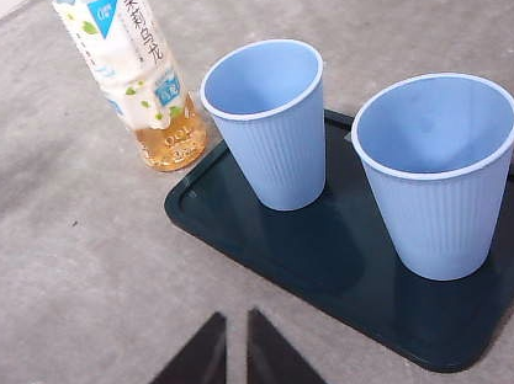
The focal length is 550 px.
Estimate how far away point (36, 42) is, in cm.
75.4
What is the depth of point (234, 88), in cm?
39.7
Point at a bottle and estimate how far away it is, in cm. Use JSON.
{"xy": [99, 1], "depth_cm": 36.4}
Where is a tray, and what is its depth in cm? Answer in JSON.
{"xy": [327, 252], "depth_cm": 38.3}
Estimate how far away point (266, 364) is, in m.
0.095
